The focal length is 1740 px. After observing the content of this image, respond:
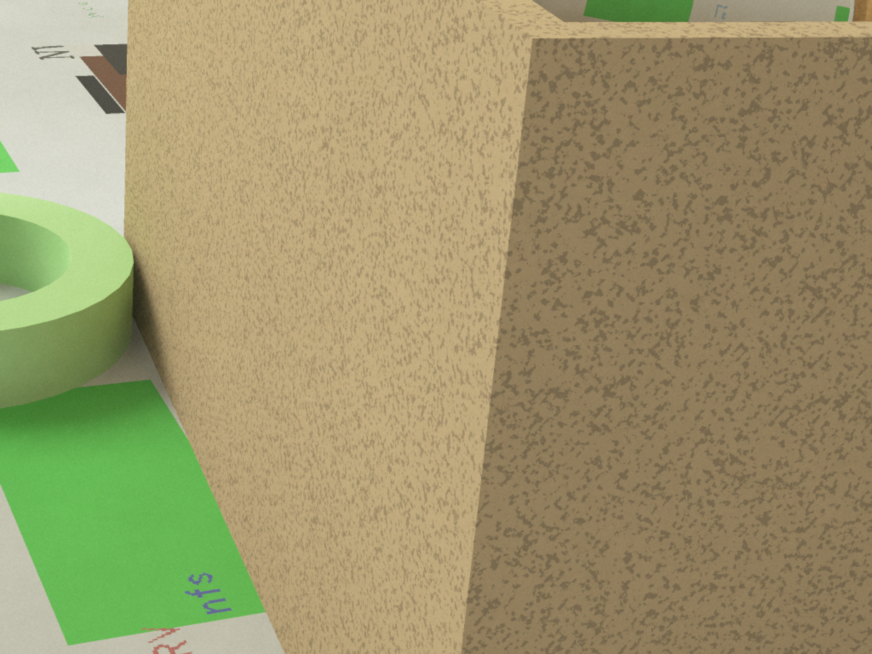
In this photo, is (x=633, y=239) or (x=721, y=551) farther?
(x=721, y=551)

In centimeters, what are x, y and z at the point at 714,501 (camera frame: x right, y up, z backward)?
(4.6, -2.9, -28.8)

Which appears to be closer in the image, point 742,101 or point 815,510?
point 742,101

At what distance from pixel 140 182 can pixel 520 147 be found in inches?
11.62

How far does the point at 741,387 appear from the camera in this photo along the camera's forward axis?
0.918 ft

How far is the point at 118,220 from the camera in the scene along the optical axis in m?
0.623

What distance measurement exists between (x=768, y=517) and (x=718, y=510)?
10mm

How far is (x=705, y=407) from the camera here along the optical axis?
27.9 cm

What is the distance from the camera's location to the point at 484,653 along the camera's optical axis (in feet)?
0.936

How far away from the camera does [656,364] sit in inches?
10.72

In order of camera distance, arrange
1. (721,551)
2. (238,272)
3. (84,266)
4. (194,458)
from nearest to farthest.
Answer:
(721,551) < (238,272) < (194,458) < (84,266)

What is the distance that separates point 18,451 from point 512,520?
8.92 inches

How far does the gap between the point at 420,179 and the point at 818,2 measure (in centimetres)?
15.8

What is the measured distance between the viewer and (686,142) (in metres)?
0.257

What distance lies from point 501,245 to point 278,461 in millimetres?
146

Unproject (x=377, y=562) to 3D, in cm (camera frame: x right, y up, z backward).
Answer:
(-1.1, -4.4, -32.3)

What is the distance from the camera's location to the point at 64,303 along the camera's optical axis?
49.7cm

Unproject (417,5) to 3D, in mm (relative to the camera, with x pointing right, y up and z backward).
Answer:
(-3, 53, -284)

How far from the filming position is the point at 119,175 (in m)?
0.665

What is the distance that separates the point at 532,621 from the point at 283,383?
11.2 centimetres

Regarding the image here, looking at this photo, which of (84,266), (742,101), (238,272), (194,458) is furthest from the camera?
(84,266)

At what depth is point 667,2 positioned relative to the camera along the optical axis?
39.0 centimetres

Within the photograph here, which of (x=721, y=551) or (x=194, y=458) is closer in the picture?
(x=721, y=551)
